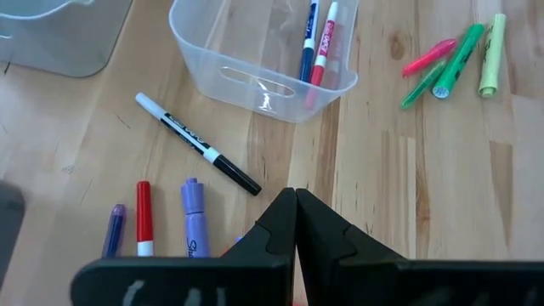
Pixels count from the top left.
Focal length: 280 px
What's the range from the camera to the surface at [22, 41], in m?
0.19m from the camera.
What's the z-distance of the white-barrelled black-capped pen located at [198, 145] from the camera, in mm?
Around 235mm.
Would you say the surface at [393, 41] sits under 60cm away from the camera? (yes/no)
Yes
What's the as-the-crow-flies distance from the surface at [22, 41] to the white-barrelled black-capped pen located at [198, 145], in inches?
roughly 5in
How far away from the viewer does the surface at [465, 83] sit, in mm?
Maybe 326mm.
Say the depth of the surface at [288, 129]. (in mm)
The surface at [288, 129] sits about 266mm away.
